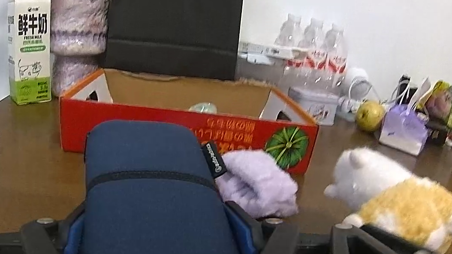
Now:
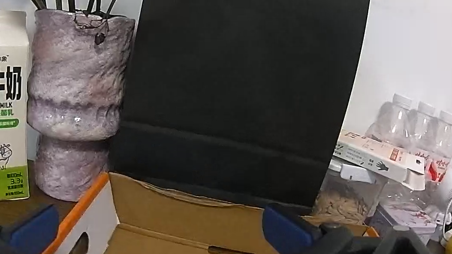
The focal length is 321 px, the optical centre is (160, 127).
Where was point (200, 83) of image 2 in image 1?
[151, 12]
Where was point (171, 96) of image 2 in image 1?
[135, 22]
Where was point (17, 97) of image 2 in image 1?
[44, 32]
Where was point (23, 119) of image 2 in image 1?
[48, 45]
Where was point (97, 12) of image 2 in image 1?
out of view
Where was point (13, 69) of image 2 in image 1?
[42, 15]
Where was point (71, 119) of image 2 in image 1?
[78, 41]
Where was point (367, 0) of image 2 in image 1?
out of view
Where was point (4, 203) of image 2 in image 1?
[34, 104]
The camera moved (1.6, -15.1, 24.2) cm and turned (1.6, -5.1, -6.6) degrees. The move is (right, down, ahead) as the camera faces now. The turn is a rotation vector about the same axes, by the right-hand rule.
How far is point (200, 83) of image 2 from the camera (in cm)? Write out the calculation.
In image 1: (151, 12)
Lens distortion: too large to triangulate
Depth by eye ≈ 34.0 cm
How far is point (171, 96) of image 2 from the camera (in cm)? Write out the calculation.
In image 1: (135, 22)
Lens distortion: too large to triangulate
Depth by eye ≈ 34.8 cm
